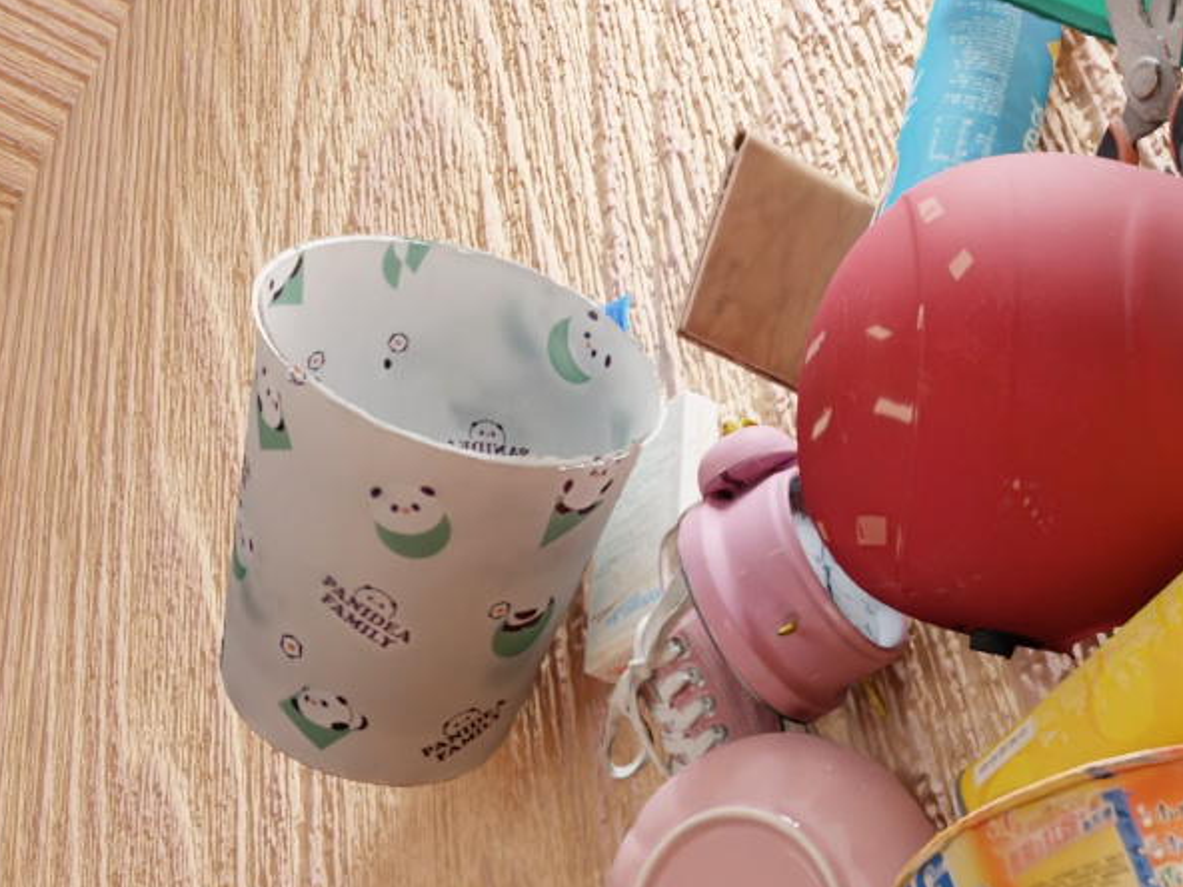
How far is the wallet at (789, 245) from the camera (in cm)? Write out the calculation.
Edge pixels: (813, 167), (725, 359)
Real size ≈ 11.1 cm
Apparent size = √((813 - 725)² + (359 - 167)²) = 211 px
Focal length ≈ 1830 px
Depth = focal length · real size / apparent size = 1830 · 11.1 / 211 = 96.3 cm
